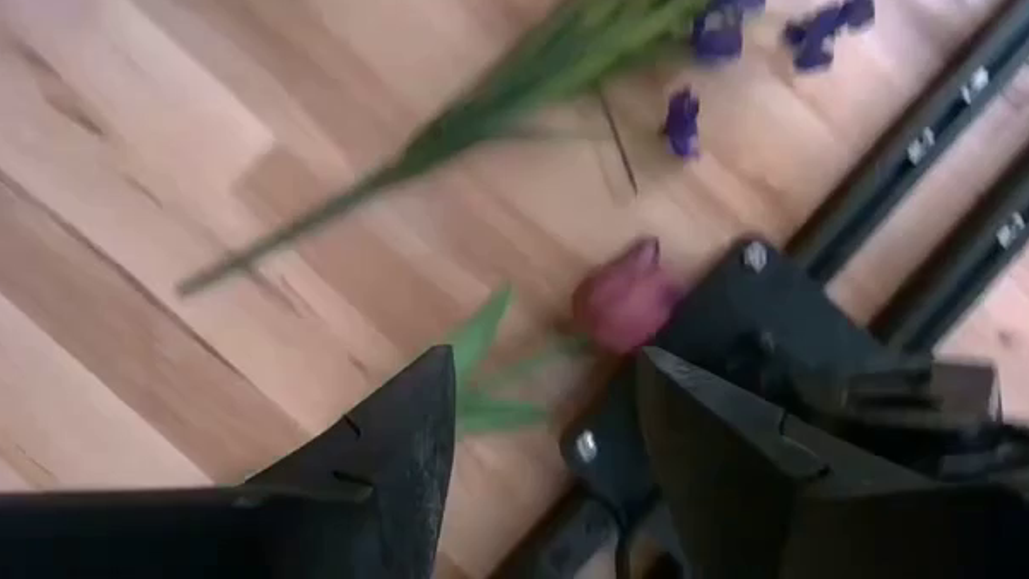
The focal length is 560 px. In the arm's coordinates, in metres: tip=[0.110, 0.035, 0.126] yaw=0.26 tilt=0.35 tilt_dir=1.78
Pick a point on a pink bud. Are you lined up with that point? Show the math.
Pink bud: at (625, 297)
Where the gripper would land: (520, 309)
Offset right in the image: about 0.041 m
Offset up in the image: about 0.008 m
Image right, in the arm's axes = (cos(yaw), sin(yaw)) = (cos(0.26), sin(0.26)) = (0.966, 0.257)
Image up, in the arm's axes = (-sin(yaw), cos(yaw)) = (-0.257, 0.966)
Move = offset right * image right + offset up * image up = 0.041 * (0.966, 0.257) + 0.008 * (-0.257, 0.966) = (0.038, 0.018) m
Target = tip + move = (0.110, 0.035) + (0.038, 0.018) = (0.148, 0.053) m
Distance to move = sqrt(0.038^2 + 0.018^2) = 0.042 m
Lined up (within 0.02 m)? 0.042 >= 0.02, so no
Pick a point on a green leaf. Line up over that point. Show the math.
Green leaf: at (475, 338)
Where the gripper would land: (520, 309)
Offset right in the image: about -0.021 m
Offset up in the image: about -0.013 m
Image right, in the arm's axes = (cos(yaw), sin(yaw)) = (cos(0.26), sin(0.26)) = (0.966, 0.257)
Image up, in the arm's axes = (-sin(yaw), cos(yaw)) = (-0.257, 0.966)
Move = offset right * image right + offset up * image up = -0.021 * (0.966, 0.257) + (-0.013) * (-0.257, 0.966) = (-0.017, -0.018) m
Target = tip + move = (0.110, 0.035) + (-0.017, -0.018) = (0.093, 0.017) m
Distance to move = sqrt((-0.017)^2 + (-0.018)^2) = 0.025 m
Lined up before the move (within 0.02 m)? 0.025 >= 0.02, so no
